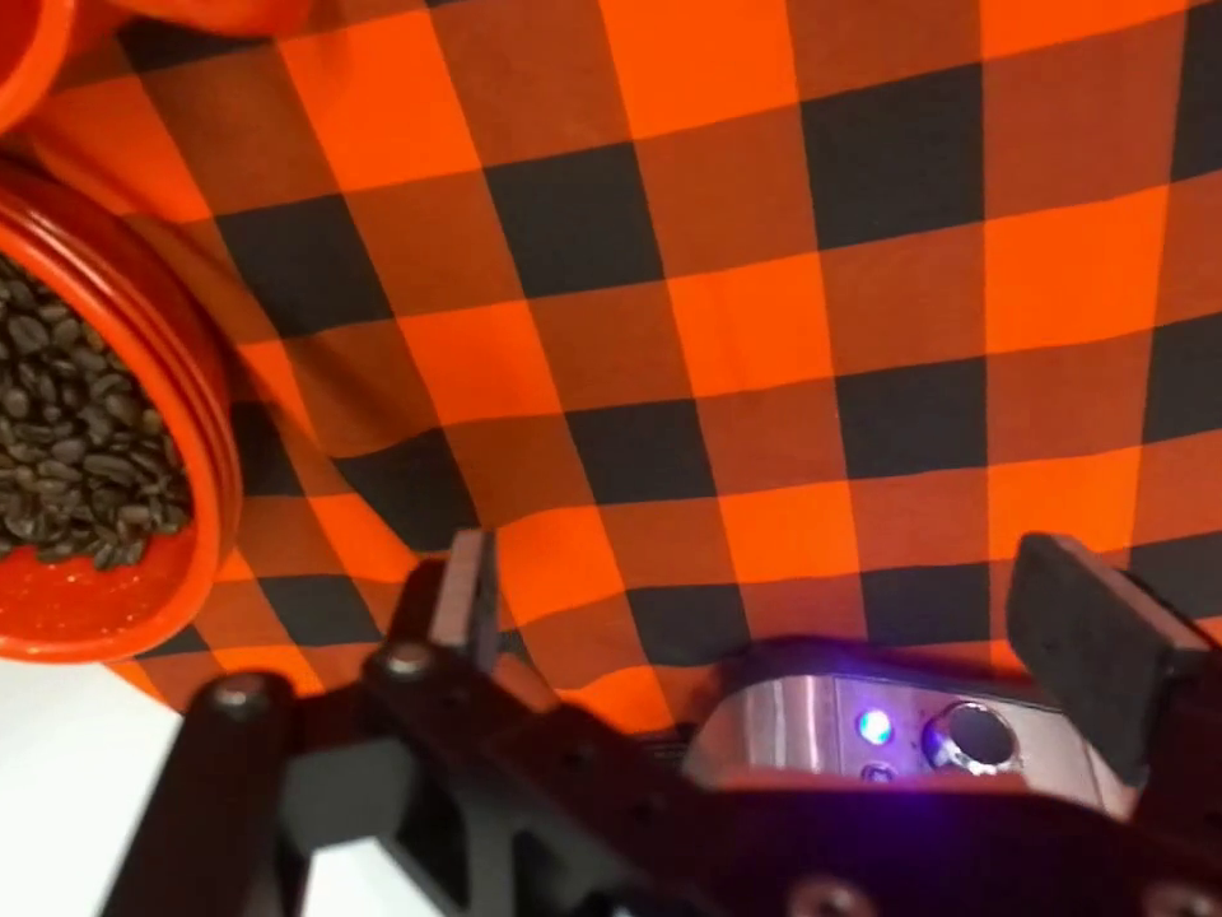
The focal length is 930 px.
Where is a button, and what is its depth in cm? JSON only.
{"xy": [971, 746], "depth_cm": 28.1}
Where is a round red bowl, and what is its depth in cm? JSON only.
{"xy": [21, 609], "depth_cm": 29.3}
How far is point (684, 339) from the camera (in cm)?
25.6
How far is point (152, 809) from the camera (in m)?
0.091
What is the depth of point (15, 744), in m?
0.725
